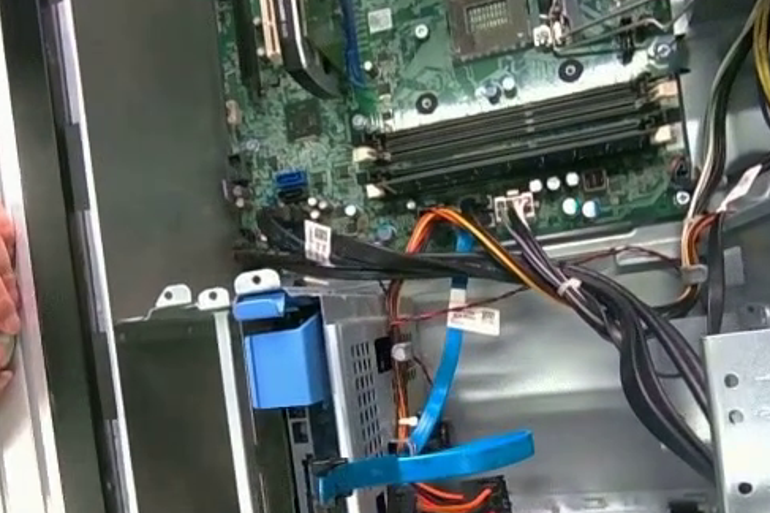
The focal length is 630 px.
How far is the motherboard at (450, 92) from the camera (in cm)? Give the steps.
Real span ≈ 24.7 cm
Edges: (225, 92), (679, 92)
Span in the image = 679 - 225 = 454 px
Distance from the camera = focal length * real span / span in the image = 630 * 24.7 / 454 = 34.3 cm
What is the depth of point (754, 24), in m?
0.279
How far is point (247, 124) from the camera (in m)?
0.372
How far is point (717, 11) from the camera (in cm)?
29.7
